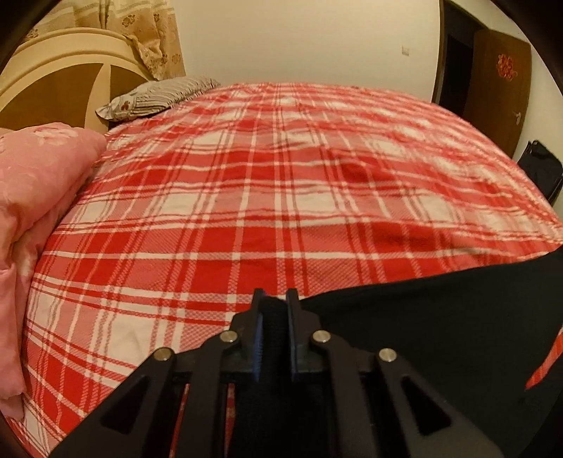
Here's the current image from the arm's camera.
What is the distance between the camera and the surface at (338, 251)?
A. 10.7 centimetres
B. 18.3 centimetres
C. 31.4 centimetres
B. 18.3 centimetres
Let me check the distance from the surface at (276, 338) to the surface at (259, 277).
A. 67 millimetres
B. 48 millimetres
A. 67 millimetres
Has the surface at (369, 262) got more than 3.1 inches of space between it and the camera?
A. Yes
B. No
A. Yes
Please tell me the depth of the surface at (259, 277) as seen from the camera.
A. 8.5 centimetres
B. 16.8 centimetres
B. 16.8 centimetres
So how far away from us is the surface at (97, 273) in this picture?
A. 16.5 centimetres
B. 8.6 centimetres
A. 16.5 centimetres
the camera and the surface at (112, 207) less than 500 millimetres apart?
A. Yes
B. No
A. Yes
